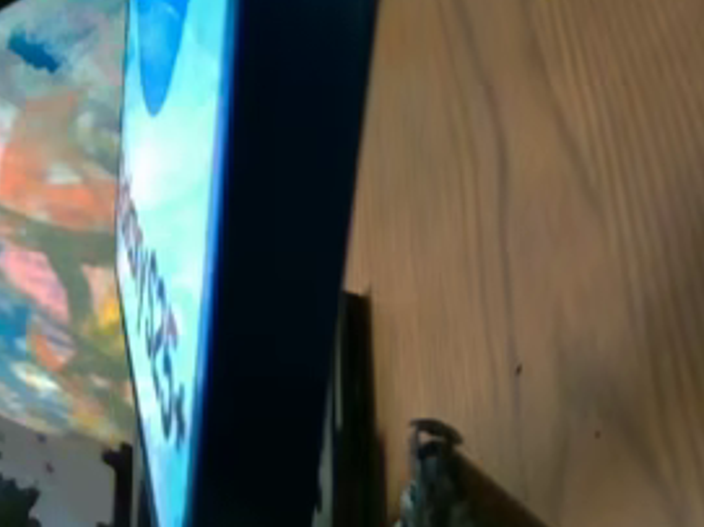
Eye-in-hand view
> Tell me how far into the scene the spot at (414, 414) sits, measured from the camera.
49.9 centimeters
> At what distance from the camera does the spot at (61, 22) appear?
84.5 centimeters
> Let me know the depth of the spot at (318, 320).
5.1 centimeters
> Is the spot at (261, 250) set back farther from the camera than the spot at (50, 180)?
No
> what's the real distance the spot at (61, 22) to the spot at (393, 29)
38.0 centimeters
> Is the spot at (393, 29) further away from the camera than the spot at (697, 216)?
Yes
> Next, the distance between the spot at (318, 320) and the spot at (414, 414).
45.7 centimeters
